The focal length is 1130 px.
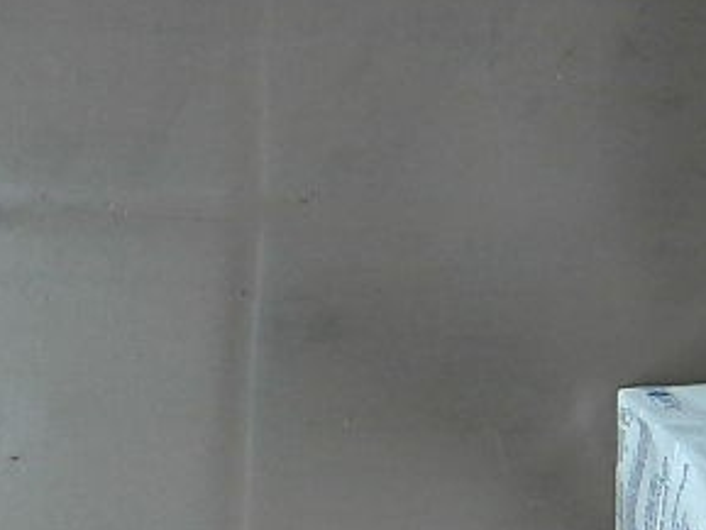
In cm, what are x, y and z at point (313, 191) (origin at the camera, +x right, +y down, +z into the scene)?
(-1.6, -2.9, 45.4)

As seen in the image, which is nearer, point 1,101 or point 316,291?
point 1,101

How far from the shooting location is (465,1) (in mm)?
449

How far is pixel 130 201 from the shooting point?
44.5 centimetres

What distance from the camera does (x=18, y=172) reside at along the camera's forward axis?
1.431ft

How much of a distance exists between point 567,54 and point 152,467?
235 millimetres

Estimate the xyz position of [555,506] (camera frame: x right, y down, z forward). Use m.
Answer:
(0.086, 0.103, 0.492)

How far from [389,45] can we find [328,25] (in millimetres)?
25

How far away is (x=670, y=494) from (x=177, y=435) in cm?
19.2

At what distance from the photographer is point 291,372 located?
1.529ft

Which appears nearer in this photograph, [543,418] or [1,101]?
[1,101]

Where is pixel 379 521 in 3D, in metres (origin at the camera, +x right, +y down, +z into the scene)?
(0.011, 0.109, 0.483)

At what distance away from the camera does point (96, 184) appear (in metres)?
0.442

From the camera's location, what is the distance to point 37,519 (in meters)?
0.462

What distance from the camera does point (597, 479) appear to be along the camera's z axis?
1.615 ft

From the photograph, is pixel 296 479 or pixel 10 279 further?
pixel 296 479

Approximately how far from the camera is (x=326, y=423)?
0.472m

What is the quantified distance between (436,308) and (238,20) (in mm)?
140

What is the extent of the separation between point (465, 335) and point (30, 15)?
21.5 centimetres

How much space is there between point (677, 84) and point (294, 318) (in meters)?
0.177

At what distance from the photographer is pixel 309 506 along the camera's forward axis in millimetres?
477
